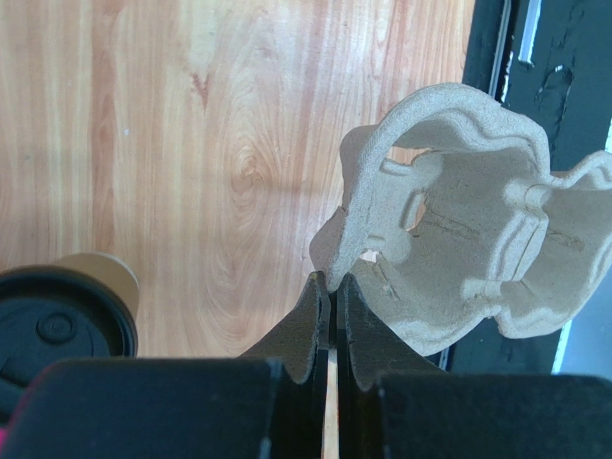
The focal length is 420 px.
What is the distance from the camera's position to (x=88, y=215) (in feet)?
0.998

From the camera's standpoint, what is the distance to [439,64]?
0.327 meters

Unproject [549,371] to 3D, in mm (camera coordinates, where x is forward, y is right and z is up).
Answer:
(402, 249, -146)

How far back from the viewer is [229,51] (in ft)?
0.978

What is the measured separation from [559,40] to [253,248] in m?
0.312

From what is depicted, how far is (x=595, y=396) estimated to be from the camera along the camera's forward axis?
1.17 inches

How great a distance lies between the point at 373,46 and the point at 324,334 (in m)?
0.279

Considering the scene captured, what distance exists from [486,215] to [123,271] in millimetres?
245

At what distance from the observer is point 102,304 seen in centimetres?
22.6

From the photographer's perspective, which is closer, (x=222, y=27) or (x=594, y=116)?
(x=222, y=27)

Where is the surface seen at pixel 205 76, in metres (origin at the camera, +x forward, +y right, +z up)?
(0.299, -0.070, 0.108)

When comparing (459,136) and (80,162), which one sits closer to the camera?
(459,136)

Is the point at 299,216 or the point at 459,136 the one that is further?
the point at 299,216

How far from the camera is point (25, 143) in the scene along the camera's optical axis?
288mm

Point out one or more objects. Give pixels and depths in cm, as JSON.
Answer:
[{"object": "takeout coffee", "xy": [37, 345], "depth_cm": 21.5}, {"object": "pulp cup carrier", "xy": [489, 239], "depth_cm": 15.9}]

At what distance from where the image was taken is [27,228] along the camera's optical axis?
299mm

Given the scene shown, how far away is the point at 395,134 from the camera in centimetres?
11.5

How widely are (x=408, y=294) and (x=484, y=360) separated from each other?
0.932ft
